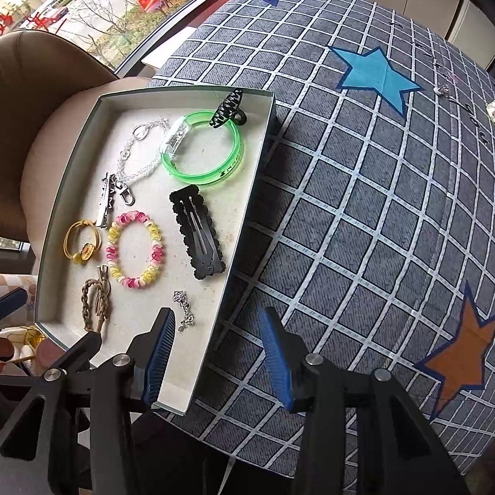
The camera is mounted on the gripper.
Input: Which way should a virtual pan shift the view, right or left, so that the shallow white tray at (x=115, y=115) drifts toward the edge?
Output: right
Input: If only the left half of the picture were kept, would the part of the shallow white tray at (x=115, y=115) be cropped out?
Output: no
